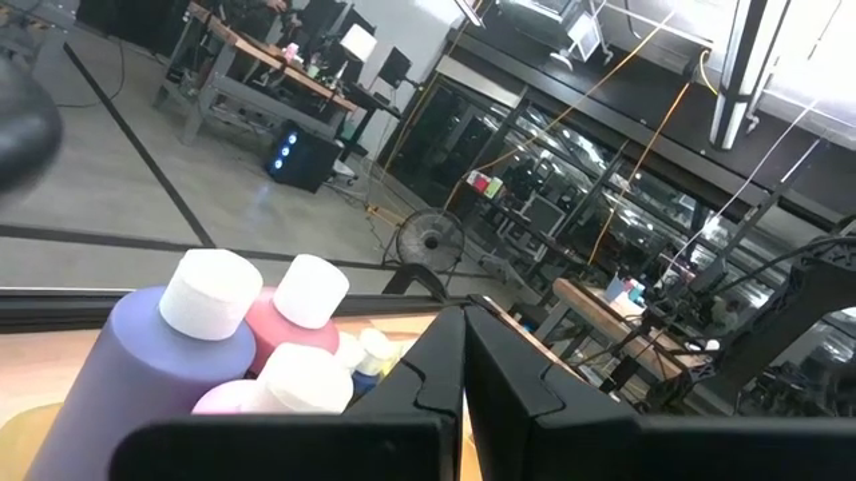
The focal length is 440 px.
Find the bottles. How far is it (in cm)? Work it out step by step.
Position in the image: (214, 333)
Edge pixels: (47, 438), (261, 279)
Size in the image = √((261 - 47)² + (438 - 279)²) = 267 px
Real size ≈ 9.2 cm
Distance = focal length · real size / size in the image = 440 · 9.2 / 267 = 15.2 cm
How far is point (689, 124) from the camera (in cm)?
397.7
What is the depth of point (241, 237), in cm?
250.7
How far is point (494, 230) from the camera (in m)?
4.69
